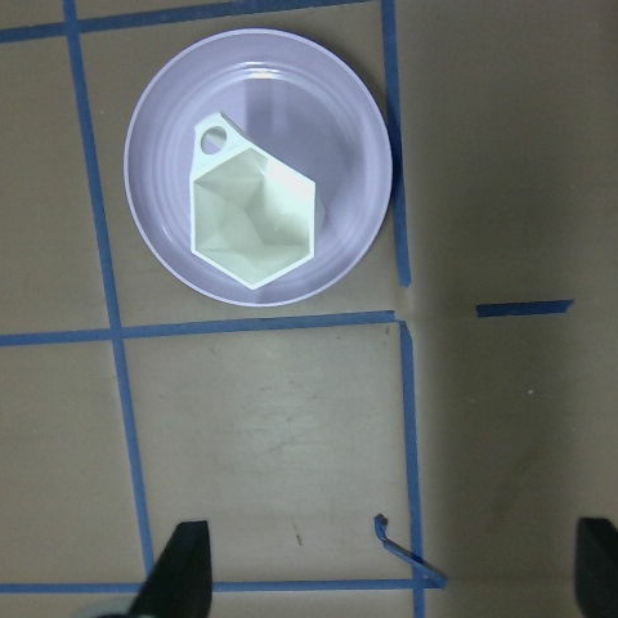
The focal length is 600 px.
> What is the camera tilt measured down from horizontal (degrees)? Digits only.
75
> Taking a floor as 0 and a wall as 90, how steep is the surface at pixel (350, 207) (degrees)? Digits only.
18
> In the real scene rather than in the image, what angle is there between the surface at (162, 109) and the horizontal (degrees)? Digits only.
33
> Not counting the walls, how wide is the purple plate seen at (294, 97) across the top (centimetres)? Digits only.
19.2
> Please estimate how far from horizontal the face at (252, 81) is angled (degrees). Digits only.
10
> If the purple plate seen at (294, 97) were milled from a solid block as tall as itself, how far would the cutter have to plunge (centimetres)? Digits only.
2.1
